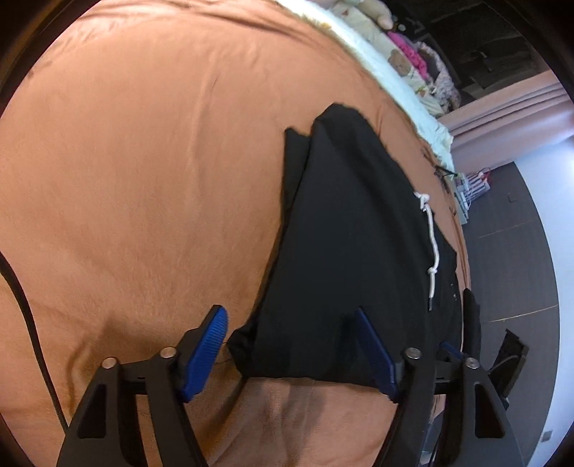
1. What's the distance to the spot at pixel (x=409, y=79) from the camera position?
0.972 m
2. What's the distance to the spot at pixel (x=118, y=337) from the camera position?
0.084 m
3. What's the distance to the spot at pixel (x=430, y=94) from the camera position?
1.026 m
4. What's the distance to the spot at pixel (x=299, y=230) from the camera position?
0.161 m
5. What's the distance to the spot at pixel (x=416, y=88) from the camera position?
1.008 m
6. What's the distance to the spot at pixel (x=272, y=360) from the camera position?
0.123 m
